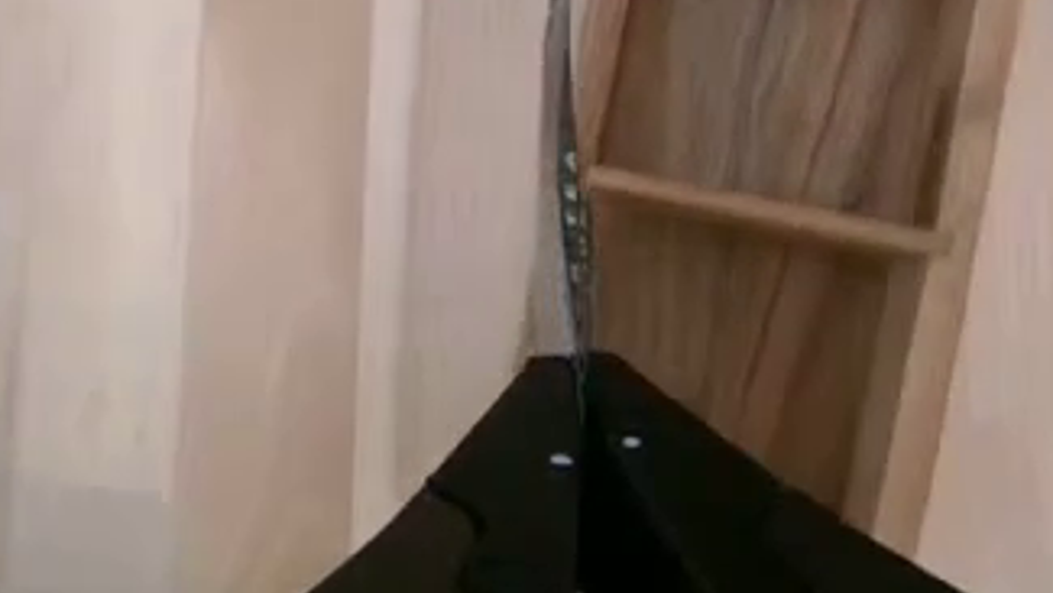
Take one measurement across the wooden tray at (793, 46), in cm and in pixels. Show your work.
Real size: about 7.7 cm
Edge pixels: (592, 8), (1003, 87)
Size in the image = sqrt((1003 - 592)^2 + (87 - 8)^2) = 419 px
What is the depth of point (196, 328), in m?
0.269
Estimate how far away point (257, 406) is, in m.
0.264
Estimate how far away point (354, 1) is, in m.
0.269
